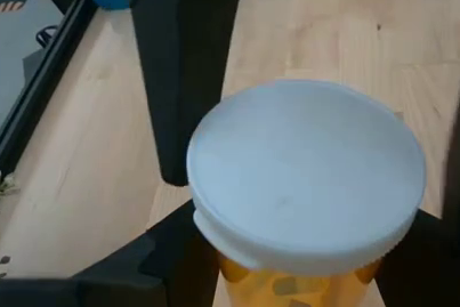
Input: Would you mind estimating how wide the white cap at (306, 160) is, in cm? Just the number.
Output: 4.3
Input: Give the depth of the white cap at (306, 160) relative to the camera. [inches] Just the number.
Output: 2.7
